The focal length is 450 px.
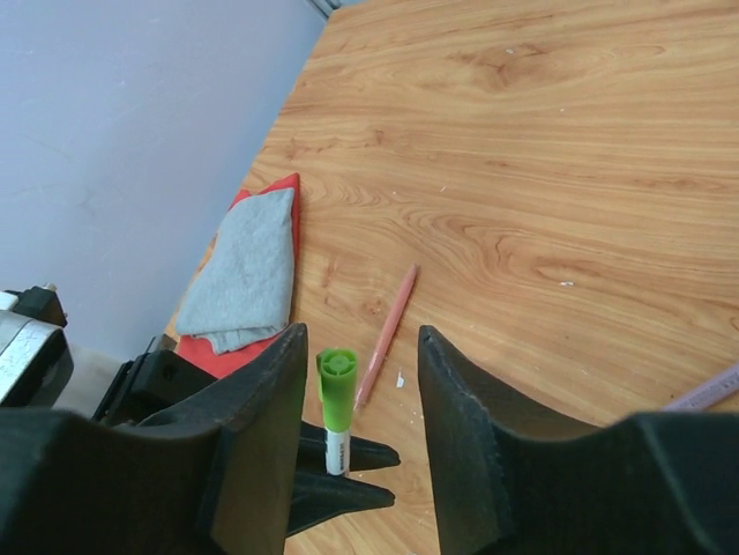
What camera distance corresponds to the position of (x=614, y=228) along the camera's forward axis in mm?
322

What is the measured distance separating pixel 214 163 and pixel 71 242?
252 millimetres

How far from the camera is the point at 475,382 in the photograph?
0.10 metres

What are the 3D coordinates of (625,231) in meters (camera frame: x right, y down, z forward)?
(0.183, -0.030, 0.316)

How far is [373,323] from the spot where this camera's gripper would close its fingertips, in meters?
0.29

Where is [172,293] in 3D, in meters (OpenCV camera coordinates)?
(-0.339, 0.032, 0.782)

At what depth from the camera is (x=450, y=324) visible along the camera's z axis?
0.38 meters

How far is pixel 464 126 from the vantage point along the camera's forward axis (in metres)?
0.46

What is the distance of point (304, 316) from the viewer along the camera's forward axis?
51.5cm

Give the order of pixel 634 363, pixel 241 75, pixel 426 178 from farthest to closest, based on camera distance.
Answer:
pixel 241 75 > pixel 426 178 > pixel 634 363

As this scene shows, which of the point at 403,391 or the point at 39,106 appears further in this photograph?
the point at 39,106

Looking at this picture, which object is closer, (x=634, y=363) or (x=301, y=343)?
(x=301, y=343)

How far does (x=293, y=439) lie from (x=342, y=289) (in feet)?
1.25

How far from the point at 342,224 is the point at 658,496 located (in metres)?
0.51

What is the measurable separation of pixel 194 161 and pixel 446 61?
1.465 feet

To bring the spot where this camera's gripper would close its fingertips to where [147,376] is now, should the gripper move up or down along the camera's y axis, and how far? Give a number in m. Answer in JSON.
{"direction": "down", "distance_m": 0.024}

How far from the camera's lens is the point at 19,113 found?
593mm

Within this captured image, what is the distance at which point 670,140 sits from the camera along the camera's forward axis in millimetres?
319

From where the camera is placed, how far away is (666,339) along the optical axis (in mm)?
275

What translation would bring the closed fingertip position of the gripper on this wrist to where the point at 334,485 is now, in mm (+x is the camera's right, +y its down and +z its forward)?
(-8, 73, 48)

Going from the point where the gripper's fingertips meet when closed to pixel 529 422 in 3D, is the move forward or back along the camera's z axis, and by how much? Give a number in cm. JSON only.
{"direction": "back", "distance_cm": 7.7}

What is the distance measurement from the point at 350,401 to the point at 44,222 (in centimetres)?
68.0

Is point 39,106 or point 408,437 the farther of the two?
point 39,106

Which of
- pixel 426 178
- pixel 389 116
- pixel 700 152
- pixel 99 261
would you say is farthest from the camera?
pixel 99 261

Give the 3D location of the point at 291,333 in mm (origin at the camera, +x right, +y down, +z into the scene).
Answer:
(-22, 17, 133)

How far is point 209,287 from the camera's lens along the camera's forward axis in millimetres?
580

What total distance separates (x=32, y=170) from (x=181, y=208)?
0.21 m
